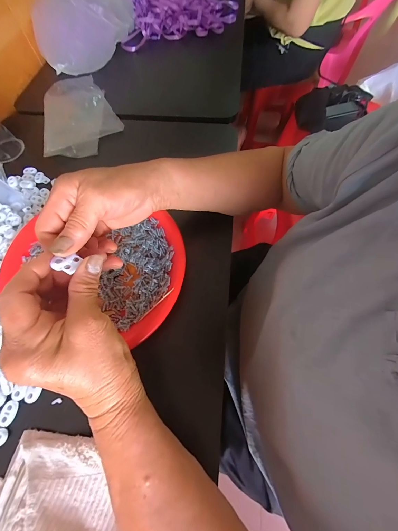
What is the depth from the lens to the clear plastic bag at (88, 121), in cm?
46.7
